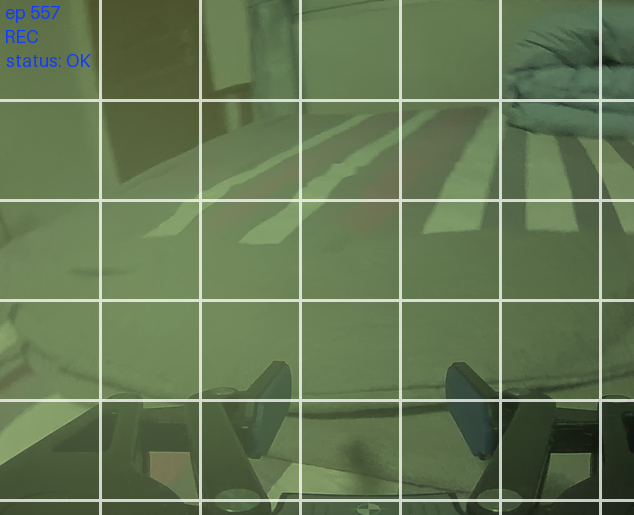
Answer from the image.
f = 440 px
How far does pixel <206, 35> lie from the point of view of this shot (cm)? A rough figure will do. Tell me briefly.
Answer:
From the lens, pixel <206, 35> is about 181 cm away.
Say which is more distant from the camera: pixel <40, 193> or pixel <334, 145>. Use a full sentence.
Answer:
Of pixel <40, 193> and pixel <334, 145>, the one farther from the camera is pixel <40, 193>.
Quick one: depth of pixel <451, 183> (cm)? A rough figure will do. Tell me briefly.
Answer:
The image puts pixel <451, 183> at a depth of 54 cm.
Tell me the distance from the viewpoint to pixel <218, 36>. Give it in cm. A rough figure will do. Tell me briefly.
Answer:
The image puts pixel <218, 36> at a depth of 179 cm.
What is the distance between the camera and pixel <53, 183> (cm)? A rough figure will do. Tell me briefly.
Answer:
The distance from the camera to pixel <53, 183> is 204 cm.
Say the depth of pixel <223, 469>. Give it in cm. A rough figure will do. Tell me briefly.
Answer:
Pixel <223, 469> lies at roughly 7 cm from the camera.
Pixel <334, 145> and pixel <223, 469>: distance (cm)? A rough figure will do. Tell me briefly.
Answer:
The distance from pixel <334, 145> to pixel <223, 469> is 85 cm.
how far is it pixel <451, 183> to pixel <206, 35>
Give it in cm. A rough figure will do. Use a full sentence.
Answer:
Taking depth into account, pixel <451, 183> and pixel <206, 35> are 171 cm apart.
